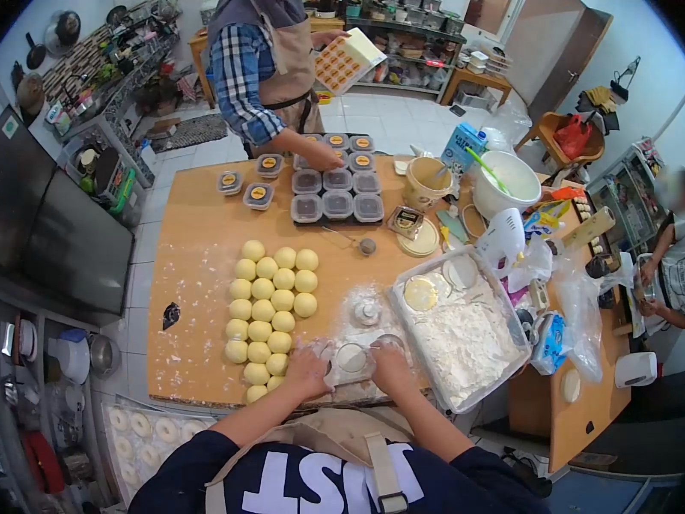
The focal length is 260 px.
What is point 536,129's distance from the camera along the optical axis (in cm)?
174.5

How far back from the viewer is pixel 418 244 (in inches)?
27.20

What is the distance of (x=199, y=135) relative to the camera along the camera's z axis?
5.675 ft

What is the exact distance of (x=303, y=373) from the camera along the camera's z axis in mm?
479

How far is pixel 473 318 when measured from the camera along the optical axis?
612 millimetres

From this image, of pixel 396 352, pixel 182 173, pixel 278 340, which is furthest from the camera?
pixel 182 173

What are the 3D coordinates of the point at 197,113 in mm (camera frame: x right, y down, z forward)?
(-1234, -1245, 1761)

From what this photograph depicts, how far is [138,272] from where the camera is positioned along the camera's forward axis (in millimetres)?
1351

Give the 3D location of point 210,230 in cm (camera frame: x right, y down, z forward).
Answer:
(-36.9, -7.7, 67.0)

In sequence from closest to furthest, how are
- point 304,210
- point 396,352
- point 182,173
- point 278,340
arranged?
point 396,352 < point 278,340 < point 304,210 < point 182,173

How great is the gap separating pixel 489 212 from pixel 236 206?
2.368ft

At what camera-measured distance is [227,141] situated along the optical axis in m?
1.754

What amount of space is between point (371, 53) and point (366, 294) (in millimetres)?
883

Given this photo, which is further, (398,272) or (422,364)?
(398,272)

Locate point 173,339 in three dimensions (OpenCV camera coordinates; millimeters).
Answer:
(-431, 208, 548)

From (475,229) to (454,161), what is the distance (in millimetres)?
226

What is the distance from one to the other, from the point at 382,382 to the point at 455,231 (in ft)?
1.569

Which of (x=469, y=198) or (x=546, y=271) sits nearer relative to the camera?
(x=546, y=271)

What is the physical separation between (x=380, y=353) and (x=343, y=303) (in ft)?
0.546

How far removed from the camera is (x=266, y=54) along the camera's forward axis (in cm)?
51.7

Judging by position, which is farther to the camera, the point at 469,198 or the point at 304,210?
the point at 469,198

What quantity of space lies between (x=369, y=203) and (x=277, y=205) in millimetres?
257

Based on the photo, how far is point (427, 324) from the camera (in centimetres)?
60.0
